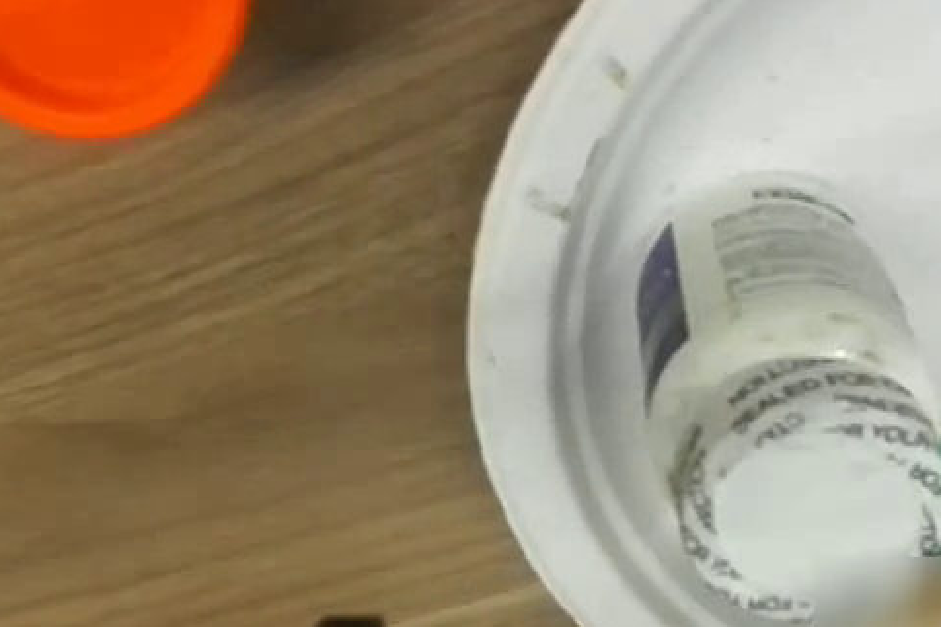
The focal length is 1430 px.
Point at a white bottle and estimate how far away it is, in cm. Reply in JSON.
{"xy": [809, 458], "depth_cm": 20.3}
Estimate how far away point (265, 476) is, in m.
0.309
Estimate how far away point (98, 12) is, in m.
0.198
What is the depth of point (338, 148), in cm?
26.9
